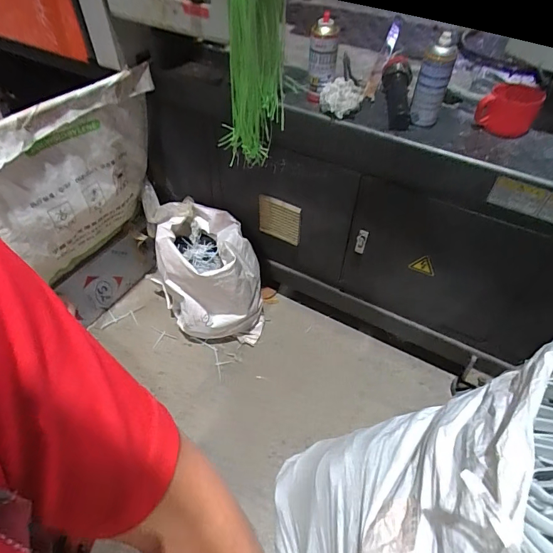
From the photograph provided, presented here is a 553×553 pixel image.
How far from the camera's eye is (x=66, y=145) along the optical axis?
1.106 meters

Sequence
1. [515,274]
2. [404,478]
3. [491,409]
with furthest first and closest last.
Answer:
1. [515,274]
2. [404,478]
3. [491,409]

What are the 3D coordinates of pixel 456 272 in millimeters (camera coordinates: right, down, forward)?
(499, -11, 1105)

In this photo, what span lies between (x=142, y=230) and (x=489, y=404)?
4.386 feet

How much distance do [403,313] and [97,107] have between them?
1120 mm

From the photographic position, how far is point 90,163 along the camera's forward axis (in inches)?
45.97

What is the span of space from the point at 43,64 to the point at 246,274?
88.4cm

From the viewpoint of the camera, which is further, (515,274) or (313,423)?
(313,423)

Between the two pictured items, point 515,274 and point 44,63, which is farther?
point 44,63

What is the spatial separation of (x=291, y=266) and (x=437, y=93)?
0.803m

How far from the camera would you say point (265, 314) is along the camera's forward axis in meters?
1.528

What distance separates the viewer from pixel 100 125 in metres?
1.137

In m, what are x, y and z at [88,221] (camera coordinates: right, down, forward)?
(-0.572, -0.169, 1.216)

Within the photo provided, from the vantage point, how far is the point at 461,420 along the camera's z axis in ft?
1.684

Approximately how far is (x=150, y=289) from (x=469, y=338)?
1168 mm

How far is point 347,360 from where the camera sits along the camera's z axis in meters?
1.392

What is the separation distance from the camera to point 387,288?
1311mm

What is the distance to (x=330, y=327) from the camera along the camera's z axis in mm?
1485

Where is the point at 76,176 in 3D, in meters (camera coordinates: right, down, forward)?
(-0.571, -0.286, 1.142)

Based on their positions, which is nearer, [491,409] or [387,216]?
[491,409]

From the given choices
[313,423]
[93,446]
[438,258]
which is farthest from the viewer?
[313,423]

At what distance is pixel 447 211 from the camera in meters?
0.949

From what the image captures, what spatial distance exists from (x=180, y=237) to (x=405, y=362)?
91.7 cm
